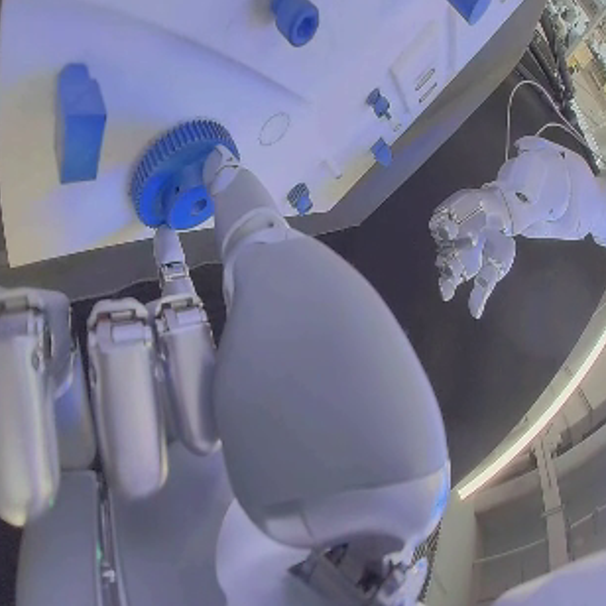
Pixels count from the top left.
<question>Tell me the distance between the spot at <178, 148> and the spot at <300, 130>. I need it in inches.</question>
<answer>about 4.1 in</answer>
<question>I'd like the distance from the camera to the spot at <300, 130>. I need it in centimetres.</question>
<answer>about 17.6 cm</answer>
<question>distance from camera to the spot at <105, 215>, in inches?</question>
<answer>about 4.4 in</answer>
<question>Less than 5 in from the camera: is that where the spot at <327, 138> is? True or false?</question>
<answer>false</answer>
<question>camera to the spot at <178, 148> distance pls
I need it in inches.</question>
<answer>about 3.9 in</answer>
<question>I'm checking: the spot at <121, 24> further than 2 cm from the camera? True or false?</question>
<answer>true</answer>
